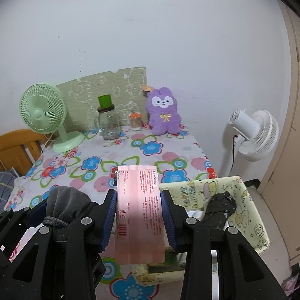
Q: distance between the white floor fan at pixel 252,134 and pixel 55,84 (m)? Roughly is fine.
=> 1.02 meters
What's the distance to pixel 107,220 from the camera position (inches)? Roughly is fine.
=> 3 inches
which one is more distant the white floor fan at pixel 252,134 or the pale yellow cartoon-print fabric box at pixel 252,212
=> The white floor fan
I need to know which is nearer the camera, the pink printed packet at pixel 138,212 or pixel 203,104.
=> The pink printed packet at pixel 138,212
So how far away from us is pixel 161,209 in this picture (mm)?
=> 110 millimeters
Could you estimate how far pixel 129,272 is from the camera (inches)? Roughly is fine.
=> 7 inches
